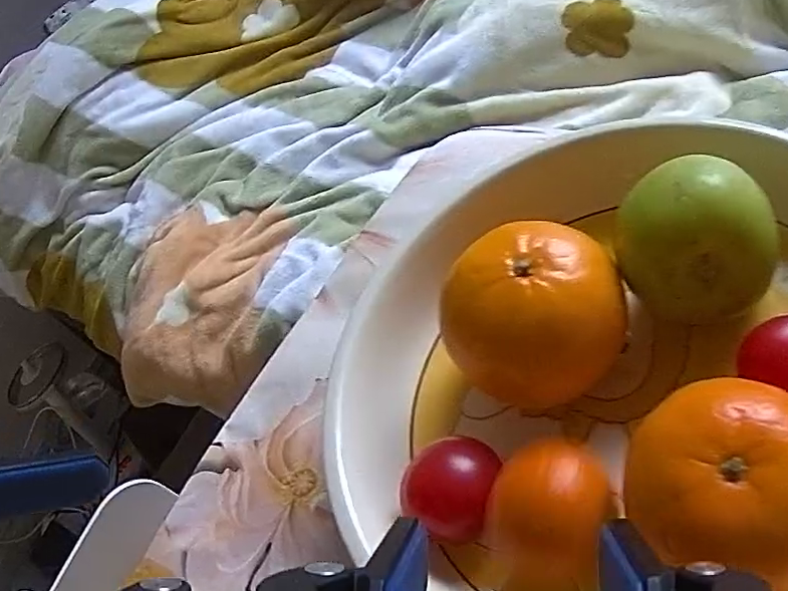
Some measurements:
Prompt: If you stood beside the camera facing the same way as the lens, which side is the orange at pixel x=533, y=301 on, right or left?
Response: right

Prompt: If this photo were mirrored horizontally, would the orange at pixel x=533, y=301 appear to the left or right of the green fruit at pixel x=695, y=229?
Response: right

